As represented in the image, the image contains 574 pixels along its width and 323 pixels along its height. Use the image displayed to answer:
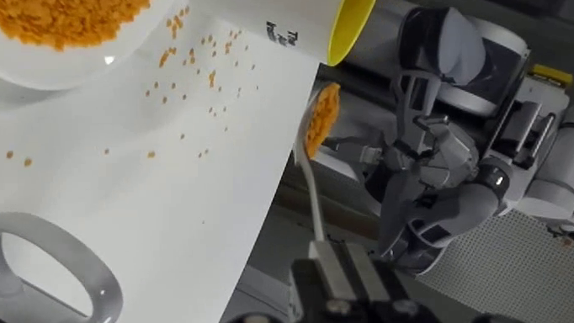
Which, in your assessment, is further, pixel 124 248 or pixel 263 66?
pixel 263 66

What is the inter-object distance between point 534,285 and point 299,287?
2741 mm

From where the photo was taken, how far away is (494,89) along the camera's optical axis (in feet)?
5.987

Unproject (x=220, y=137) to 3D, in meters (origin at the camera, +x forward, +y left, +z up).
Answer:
(0.518, 0.060, 0.021)

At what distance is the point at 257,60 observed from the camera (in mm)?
521

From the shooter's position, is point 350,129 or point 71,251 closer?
point 71,251

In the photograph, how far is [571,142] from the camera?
1.781 m

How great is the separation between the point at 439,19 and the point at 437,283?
5.035 ft

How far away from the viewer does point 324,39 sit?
12.81 inches

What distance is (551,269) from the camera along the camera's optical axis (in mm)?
2593

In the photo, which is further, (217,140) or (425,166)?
(425,166)

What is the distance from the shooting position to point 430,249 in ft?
4.400

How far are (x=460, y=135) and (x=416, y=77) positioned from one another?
1.220ft

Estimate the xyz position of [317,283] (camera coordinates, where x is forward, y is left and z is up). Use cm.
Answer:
(14.6, -0.8, -3.1)

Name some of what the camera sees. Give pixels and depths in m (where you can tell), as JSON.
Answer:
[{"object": "shallow white dish", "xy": [27, 70], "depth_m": 0.220}, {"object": "spoon", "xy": [315, 206]}]

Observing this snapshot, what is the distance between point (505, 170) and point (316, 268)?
110.9 cm

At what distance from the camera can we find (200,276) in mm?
648

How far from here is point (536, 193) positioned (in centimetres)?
175.3
